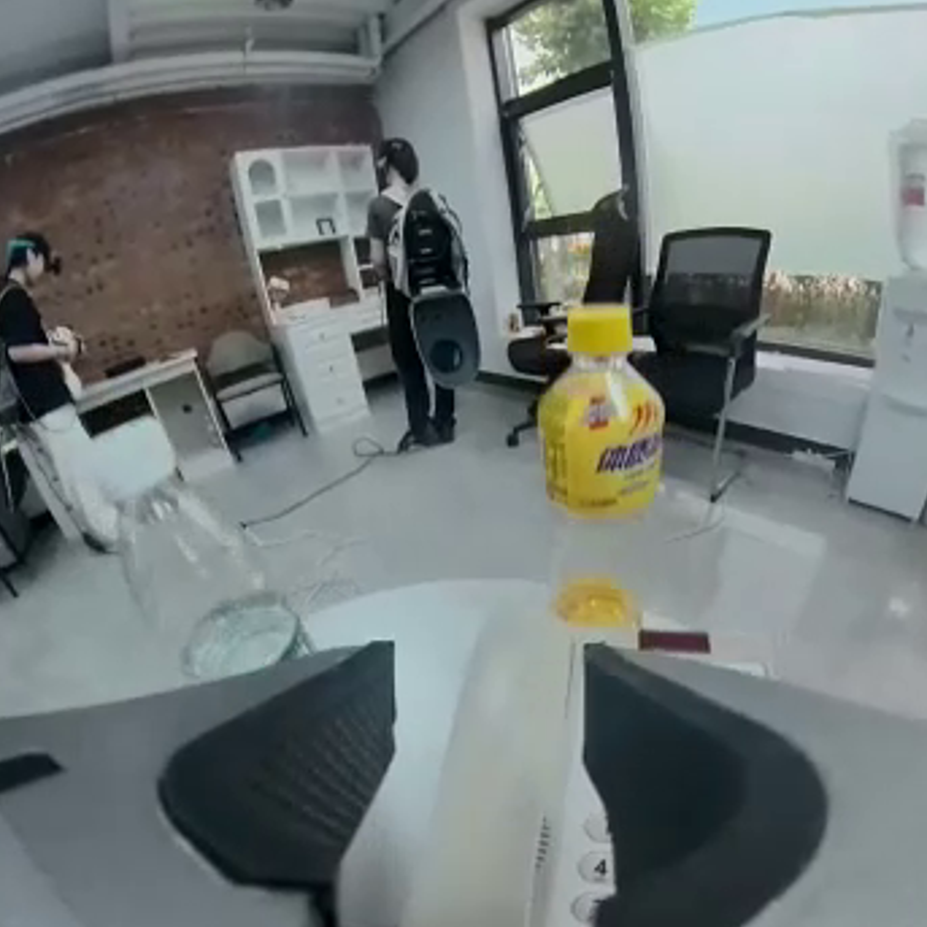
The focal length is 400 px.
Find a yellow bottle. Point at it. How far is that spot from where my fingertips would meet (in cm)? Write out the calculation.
Where the fingertips would meet: at (460, 640), depth ≈ 10.7 cm
Yellow bottle: at (598, 417), depth ≈ 18.5 cm
Forward = object depth - fingertip depth = 18.5 - 10.7 = 7.8 cm
Right of the fingertips ≈ 5.9 cm
Down from the fingertips ≈ -6.8 cm
Distance = √(forward² + right² + down²) = √(7.8² + 5.9² + (-6.8)²) = 11.9 cm
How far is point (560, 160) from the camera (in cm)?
230.9
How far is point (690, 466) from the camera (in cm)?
171.7
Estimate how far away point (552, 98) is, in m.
2.08
